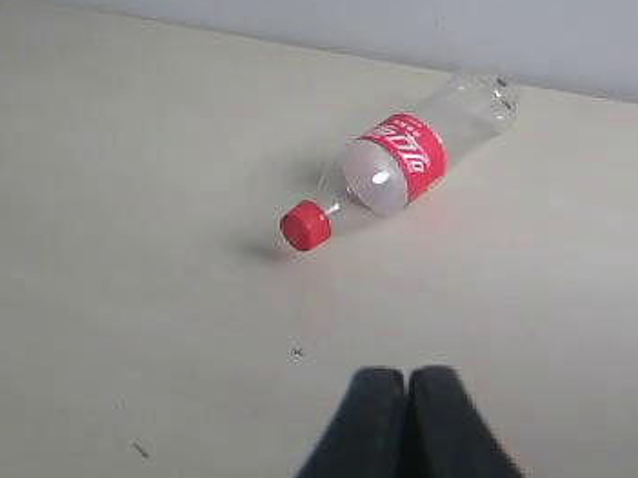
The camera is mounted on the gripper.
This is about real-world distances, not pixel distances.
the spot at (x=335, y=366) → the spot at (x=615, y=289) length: 19 centimetres
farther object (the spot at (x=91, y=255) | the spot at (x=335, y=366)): the spot at (x=91, y=255)
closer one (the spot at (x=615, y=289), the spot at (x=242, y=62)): the spot at (x=615, y=289)
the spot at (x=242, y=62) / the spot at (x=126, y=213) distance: 26 centimetres
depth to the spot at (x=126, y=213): 70 centimetres
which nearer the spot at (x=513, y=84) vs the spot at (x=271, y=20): the spot at (x=513, y=84)
